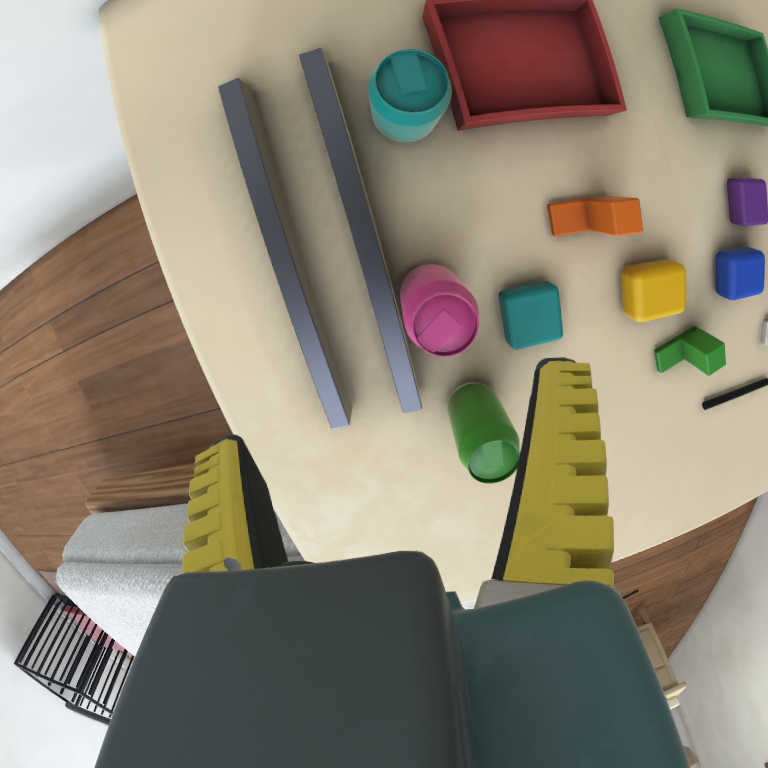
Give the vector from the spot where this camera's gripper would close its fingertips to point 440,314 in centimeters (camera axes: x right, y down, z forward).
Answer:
(2.9, -5.6, 7.6)

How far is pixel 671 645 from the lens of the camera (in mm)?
2349

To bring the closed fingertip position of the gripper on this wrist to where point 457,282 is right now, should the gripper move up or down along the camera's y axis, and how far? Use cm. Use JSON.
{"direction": "up", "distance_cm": 7.7}

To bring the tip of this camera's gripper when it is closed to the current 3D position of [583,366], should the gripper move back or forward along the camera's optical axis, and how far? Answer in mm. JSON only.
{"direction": "back", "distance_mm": 27}

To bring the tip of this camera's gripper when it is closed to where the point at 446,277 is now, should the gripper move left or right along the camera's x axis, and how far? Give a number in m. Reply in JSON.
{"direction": "right", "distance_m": 0.036}

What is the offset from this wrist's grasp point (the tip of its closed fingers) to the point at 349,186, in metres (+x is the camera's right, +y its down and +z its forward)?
(-0.025, -0.148, 0.097)

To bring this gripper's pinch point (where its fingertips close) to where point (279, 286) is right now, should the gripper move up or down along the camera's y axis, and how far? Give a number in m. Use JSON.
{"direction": "up", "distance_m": 0.087}

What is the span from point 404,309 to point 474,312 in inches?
1.67

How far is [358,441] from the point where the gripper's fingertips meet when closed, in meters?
0.22

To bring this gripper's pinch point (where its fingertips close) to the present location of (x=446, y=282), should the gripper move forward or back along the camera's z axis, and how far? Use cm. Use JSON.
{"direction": "forward", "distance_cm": 8.0}

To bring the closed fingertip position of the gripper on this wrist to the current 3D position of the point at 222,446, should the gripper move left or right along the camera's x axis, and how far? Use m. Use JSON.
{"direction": "left", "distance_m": 0.061}

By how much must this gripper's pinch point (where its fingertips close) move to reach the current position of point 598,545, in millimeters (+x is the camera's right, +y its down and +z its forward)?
(36, 11, -83)

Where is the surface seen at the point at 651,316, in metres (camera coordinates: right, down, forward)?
(0.223, -0.056, 0.274)

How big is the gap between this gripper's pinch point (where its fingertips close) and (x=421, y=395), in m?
0.20

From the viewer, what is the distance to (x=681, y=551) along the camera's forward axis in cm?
166.1

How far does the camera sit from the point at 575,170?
253mm

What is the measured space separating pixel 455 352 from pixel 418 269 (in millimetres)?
78

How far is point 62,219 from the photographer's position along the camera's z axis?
0.76 m

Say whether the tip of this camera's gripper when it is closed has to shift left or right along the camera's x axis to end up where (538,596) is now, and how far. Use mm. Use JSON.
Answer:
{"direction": "right", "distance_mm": 19}

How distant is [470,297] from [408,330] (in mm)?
41
